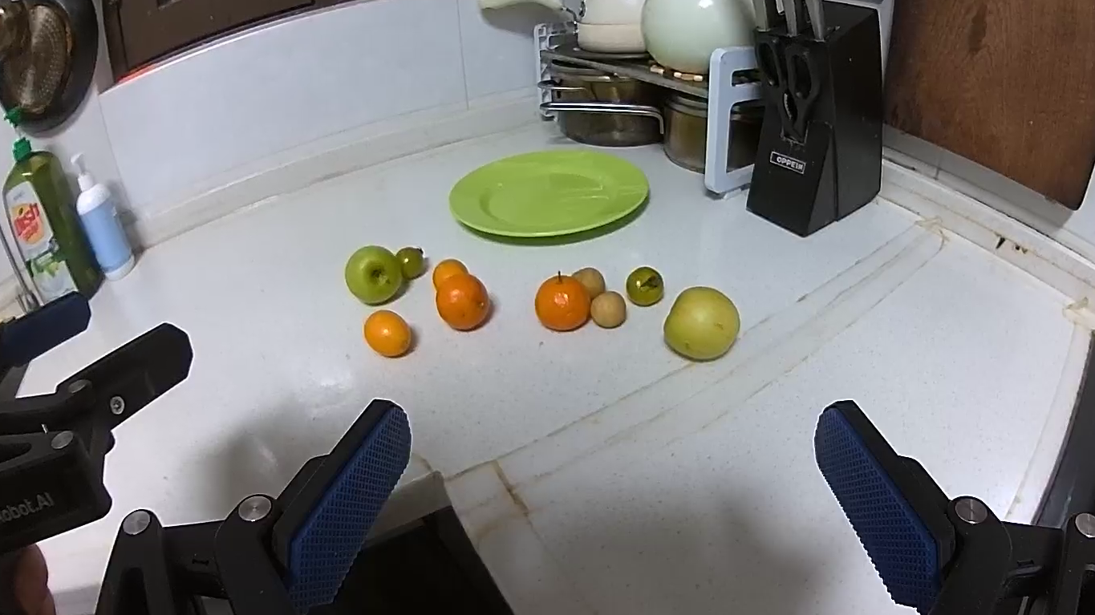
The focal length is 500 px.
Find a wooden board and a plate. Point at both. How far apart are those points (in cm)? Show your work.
Wooden board: pixel (999, 31), depth ≈ 34.5 cm
Plate: pixel (554, 191), depth ≈ 57.1 cm
Difference across the image ≈ 48.1 cm
Depth difference = 57.1 − 34.5 = 22.6 cm
Distance = √(difference across the image² + depth difference²) = √(48.1² + 22.6²) = 53.1 cm
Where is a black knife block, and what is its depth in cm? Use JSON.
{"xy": [821, 176], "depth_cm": 44.4}
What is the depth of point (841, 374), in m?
0.32
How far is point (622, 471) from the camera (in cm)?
26.2
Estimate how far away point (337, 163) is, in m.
0.65
